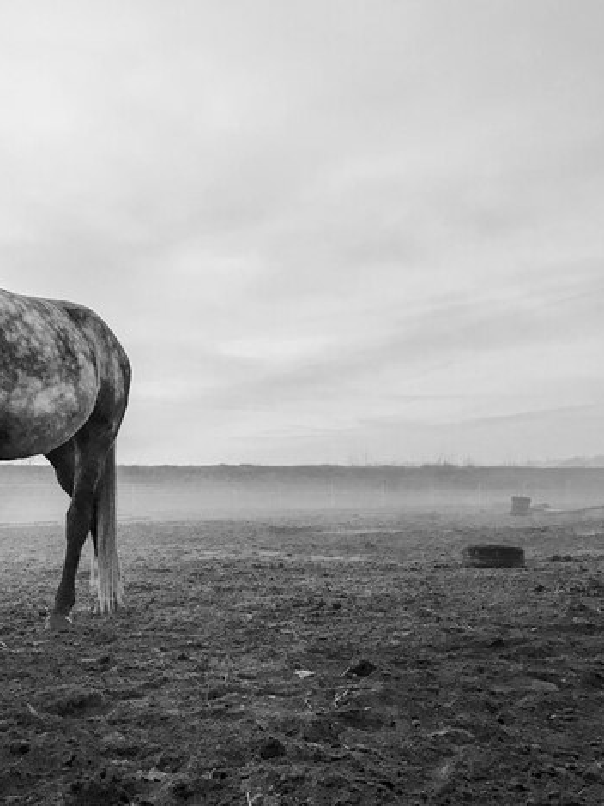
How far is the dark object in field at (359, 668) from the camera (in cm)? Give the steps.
Edge pixels: (344, 676), (372, 662)
Actual span ≈ 17.3 cm
Span in the image = √((372 - 344)² + (676 - 662)²) = 31 px
Focal length ≈ 720 px
Depth = focal length · actual span / span in the image = 720 · 17.3 / 31 = 401.8 cm
